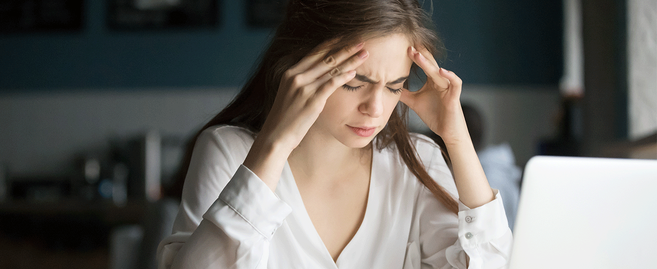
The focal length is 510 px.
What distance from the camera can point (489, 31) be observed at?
3996mm

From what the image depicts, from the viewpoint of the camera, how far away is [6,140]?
4.02 meters

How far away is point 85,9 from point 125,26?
34cm

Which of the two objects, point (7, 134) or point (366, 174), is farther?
point (7, 134)

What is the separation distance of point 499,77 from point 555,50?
1.53 feet

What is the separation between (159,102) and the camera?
13.2ft

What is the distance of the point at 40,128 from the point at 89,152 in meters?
0.45

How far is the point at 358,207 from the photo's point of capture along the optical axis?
114cm

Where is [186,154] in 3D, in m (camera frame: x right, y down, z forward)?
(-0.33, 0.05, 1.18)

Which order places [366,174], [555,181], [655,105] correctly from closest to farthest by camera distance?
[555,181]
[366,174]
[655,105]

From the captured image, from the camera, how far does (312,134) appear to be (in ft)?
3.70

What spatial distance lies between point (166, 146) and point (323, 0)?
3.18 metres

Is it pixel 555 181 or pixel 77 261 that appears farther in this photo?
pixel 77 261

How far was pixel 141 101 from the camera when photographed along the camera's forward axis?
4.01 m

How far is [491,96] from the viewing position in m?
4.00

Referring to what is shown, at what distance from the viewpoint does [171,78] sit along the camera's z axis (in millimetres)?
4035

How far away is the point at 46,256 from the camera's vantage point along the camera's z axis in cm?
362

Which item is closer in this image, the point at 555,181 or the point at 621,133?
the point at 555,181

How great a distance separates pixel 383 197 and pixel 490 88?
311cm

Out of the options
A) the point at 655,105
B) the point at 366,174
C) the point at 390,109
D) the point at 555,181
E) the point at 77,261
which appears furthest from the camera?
the point at 77,261

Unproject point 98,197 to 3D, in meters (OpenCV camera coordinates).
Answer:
(-1.67, 0.46, 3.71)

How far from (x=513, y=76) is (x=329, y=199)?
10.7 ft

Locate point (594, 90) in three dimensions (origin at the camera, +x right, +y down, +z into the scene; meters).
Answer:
(1.56, -0.25, 3.00)
